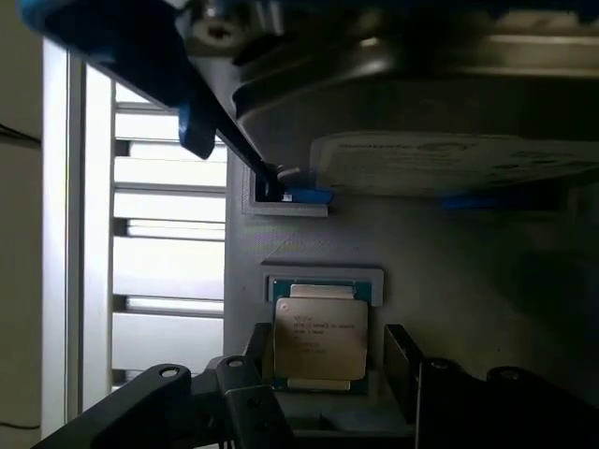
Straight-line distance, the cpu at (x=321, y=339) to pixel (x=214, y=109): 128 millimeters.
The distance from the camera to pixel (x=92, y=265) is 185 millimeters.
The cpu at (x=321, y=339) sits 162 millimeters from the camera.
